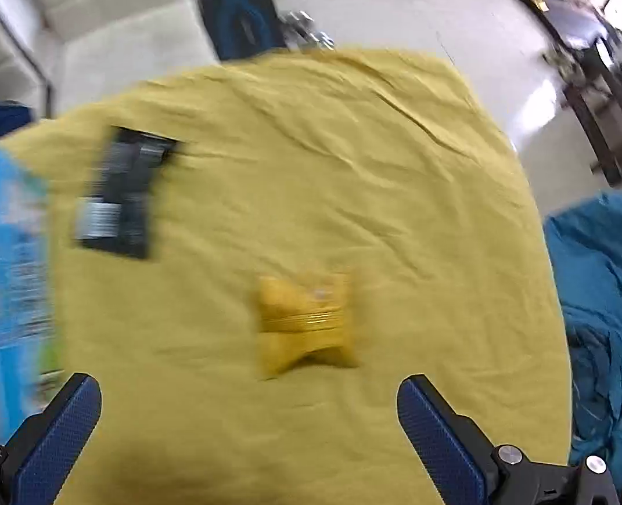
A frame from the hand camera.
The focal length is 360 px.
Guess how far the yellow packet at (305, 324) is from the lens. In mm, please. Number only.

281

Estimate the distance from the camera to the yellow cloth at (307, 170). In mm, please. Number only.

334

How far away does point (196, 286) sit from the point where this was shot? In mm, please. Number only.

297

